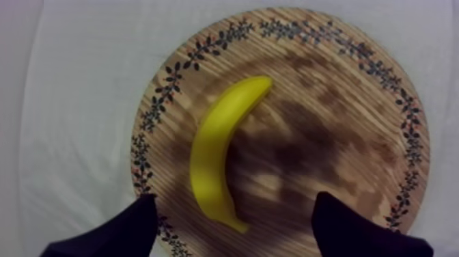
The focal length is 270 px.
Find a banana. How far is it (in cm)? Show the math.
Location: (218, 154)
Opposite edges: (214, 220), (237, 82)
Size in pixels = √((237 - 214)² + (220 - 82)²) = 140 px
Real size ≈ 15.2 cm
Distance = focal length × real size / size in pixels = 270 × 15.2 / 140 = 29.3 cm
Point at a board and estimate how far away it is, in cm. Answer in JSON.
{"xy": [327, 117], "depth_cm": 26.3}
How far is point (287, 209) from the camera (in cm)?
28.1
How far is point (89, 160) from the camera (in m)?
0.343
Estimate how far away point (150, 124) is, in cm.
30.6
